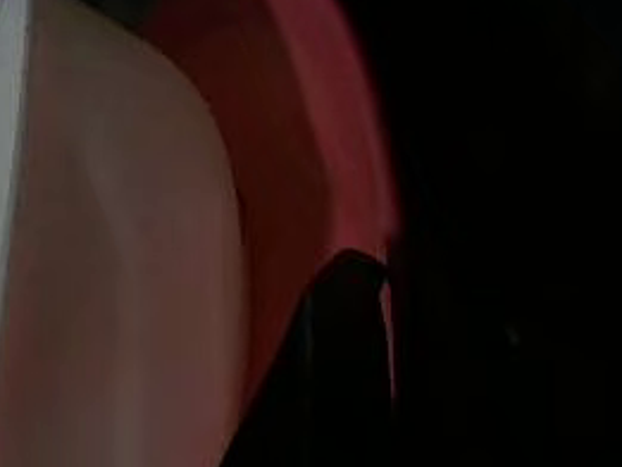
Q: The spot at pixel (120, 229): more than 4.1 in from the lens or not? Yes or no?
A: yes
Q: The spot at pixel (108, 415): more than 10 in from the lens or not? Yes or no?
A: no
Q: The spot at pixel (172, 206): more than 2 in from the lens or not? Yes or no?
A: yes
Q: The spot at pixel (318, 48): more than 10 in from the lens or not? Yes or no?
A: no
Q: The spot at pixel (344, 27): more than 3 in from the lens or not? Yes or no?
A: yes
